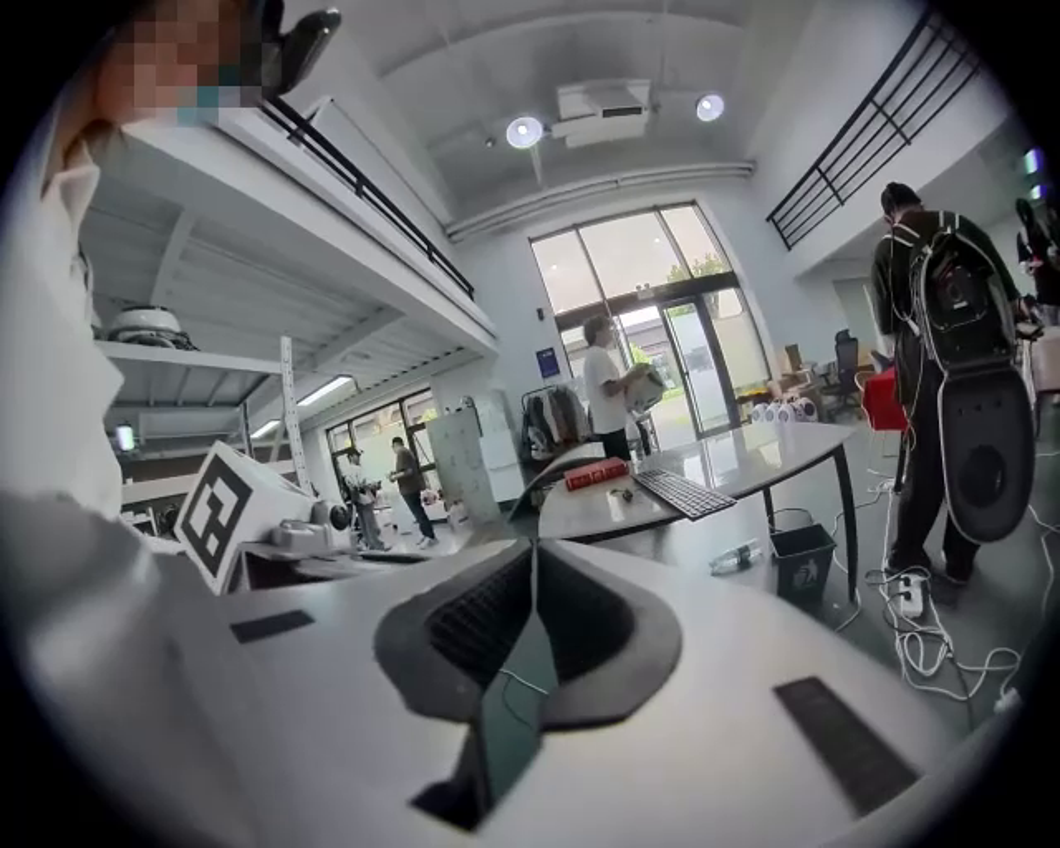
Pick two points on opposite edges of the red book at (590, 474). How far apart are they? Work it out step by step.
True size ≈ 25.8 cm
Endpoints: (567, 481), (625, 464)
Size in pixels = √((625 - 567)² + (481 - 464)²) = 60 px
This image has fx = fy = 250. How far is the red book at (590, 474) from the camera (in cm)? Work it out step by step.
Distance = focal length · true size / size in pixels = 250 · 25.8 / 60 = 107.5 cm
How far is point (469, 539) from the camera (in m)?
3.182
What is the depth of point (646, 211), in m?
3.853
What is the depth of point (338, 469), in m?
4.908
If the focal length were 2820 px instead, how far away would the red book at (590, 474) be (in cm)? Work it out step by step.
Distance = focal length · true size / size in pixels = 2820 · 25.8 / 60 = 1212.6 cm
